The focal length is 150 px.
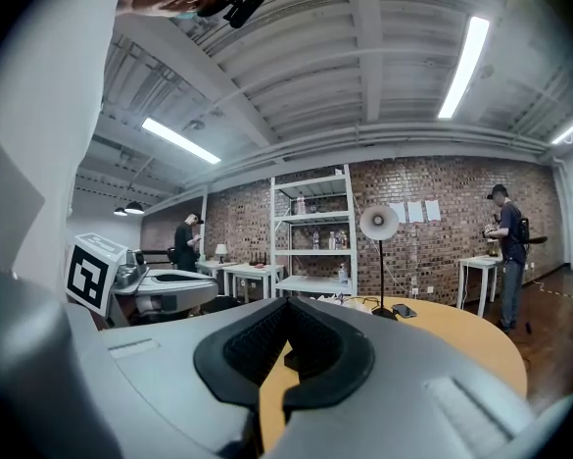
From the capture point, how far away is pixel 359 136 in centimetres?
175.3

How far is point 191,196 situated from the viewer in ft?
12.135

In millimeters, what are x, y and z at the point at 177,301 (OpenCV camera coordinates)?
(-120, 80, 133)

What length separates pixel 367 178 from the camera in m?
2.008

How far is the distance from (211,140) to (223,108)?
1.179 m

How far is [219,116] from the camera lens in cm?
179.8

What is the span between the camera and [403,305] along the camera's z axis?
0.629m

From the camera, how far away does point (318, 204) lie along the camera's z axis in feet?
7.443

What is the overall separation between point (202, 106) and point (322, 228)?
2.518m

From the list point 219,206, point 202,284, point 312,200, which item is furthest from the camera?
point 219,206

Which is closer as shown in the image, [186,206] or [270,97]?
[270,97]

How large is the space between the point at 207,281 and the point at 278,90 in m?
2.216

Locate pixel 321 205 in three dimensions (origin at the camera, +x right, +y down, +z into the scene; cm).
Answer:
(54.9, -37.4, 224.9)

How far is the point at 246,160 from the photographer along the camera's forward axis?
2495 mm

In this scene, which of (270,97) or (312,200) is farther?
(312,200)

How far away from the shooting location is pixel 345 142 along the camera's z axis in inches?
75.54

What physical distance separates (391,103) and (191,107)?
2.823 m

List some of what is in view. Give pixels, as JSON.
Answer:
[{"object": "brick wall", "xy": [462, 195]}]
